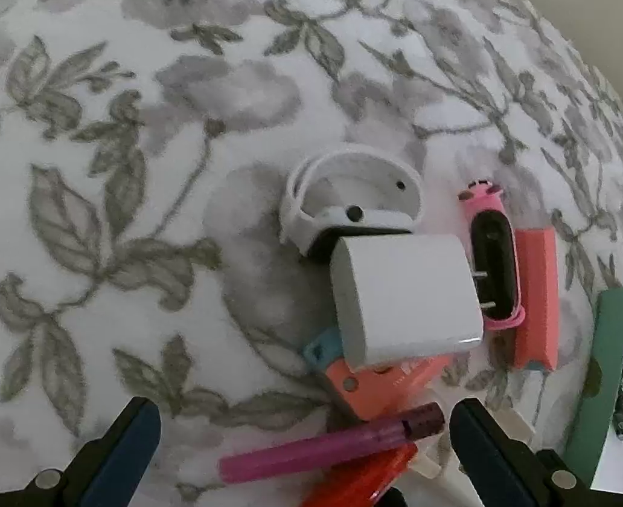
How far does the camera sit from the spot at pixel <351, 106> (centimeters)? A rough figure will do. around 17cm
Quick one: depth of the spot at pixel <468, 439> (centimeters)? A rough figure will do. around 9cm
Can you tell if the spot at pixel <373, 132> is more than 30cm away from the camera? no
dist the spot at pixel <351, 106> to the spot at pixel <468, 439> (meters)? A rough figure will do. around 0.15m
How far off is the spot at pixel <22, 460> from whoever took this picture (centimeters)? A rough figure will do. around 10cm
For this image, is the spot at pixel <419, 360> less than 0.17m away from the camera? yes
